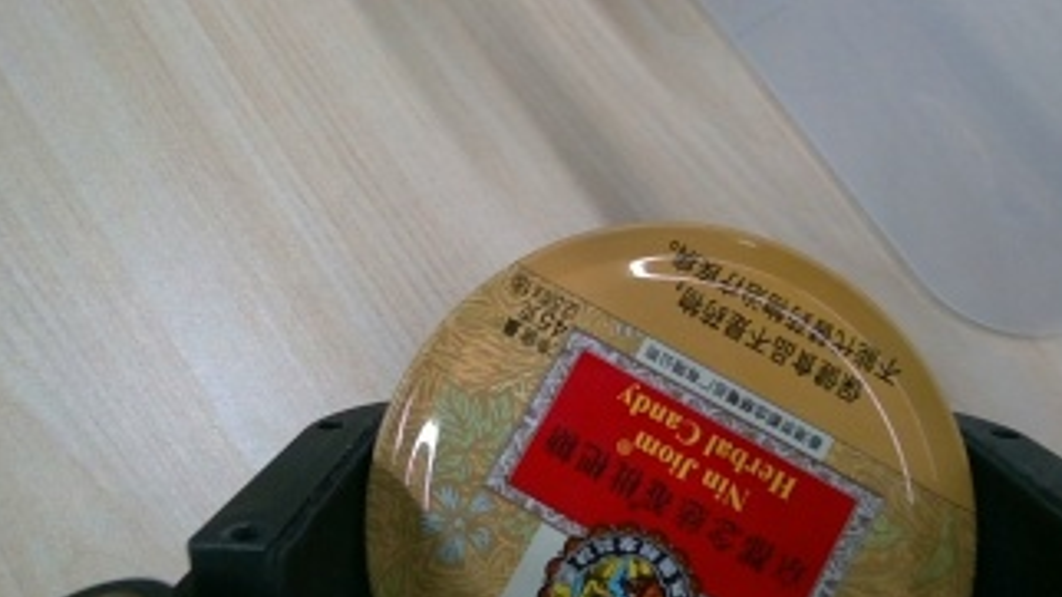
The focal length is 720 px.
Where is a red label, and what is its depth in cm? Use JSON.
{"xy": [628, 463], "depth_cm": 7.8}
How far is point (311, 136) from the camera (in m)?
0.152
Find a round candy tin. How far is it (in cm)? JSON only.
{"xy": [674, 535], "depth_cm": 7.8}
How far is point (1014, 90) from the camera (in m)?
0.153
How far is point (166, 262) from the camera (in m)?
0.148
